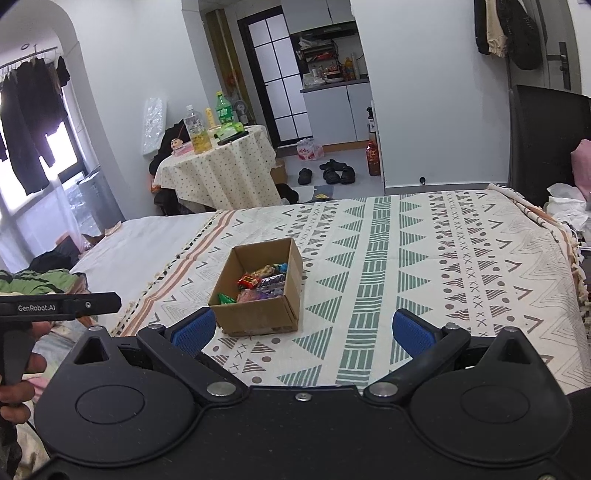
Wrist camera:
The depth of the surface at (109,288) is 83.7cm.
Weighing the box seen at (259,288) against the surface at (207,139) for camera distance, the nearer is the box seen at (259,288).
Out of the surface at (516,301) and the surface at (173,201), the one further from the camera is the surface at (173,201).
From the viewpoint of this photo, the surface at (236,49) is 290.3cm away.
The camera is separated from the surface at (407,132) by 161.3cm.
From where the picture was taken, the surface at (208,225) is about 105.4cm away.
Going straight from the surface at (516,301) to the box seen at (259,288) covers 52.1cm.
